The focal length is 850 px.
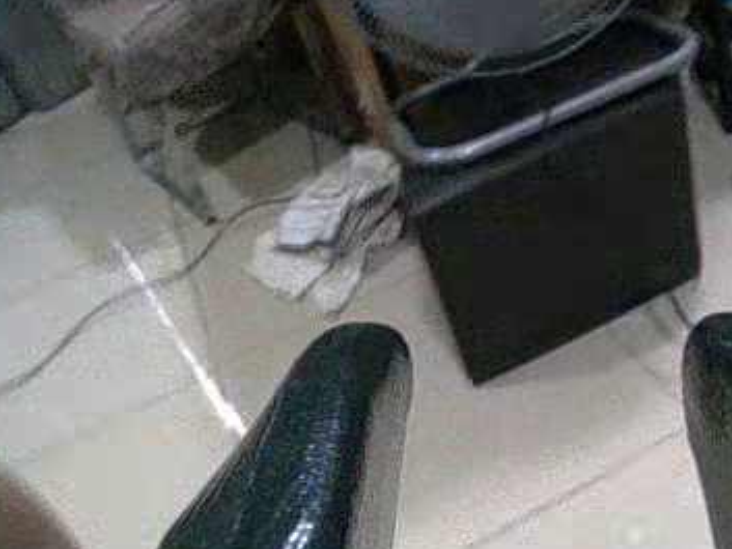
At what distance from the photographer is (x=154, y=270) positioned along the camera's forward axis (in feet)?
5.376

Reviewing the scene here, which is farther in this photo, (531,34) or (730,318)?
(531,34)

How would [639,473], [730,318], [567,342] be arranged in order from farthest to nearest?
[567,342] → [639,473] → [730,318]

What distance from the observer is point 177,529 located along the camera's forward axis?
6.8 centimetres

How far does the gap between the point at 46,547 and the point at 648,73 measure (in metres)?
0.796

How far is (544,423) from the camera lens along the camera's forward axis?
3.433 feet

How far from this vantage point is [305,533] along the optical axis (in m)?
0.062

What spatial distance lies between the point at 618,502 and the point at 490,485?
0.513 ft

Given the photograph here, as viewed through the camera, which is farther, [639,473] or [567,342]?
[567,342]

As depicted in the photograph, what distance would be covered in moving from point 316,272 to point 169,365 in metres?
0.275

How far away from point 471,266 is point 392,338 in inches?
36.76

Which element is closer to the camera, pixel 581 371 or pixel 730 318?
pixel 730 318

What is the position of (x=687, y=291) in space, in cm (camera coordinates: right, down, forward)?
(45.0, 2.3, 113.8)

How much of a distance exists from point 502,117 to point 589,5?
170mm

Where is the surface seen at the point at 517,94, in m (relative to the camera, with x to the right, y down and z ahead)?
(0.189, -0.225, 1.042)

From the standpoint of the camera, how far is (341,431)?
0.072 m

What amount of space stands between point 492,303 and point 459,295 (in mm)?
51

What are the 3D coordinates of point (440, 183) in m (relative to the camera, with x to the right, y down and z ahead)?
(0.088, -0.106, 0.984)

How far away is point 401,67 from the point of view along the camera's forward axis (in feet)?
3.841

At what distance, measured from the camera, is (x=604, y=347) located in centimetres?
111.0

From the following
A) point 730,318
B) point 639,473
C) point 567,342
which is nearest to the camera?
point 730,318

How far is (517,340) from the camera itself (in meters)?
1.105

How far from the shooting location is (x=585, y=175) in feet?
3.273
